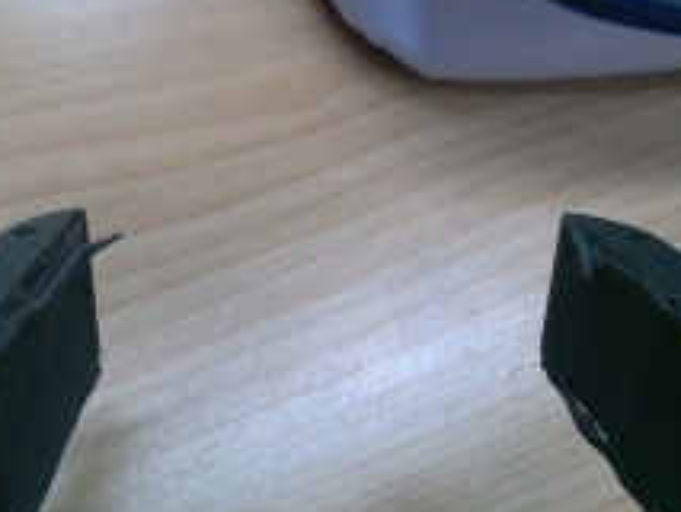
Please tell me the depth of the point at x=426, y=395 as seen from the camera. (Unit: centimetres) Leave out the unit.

13.4

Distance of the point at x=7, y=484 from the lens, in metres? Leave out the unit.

0.064

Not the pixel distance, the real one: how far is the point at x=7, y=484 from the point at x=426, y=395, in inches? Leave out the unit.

3.4

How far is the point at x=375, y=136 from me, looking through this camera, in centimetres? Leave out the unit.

17.1

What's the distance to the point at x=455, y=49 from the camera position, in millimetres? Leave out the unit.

168

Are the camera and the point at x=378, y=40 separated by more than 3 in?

Yes.

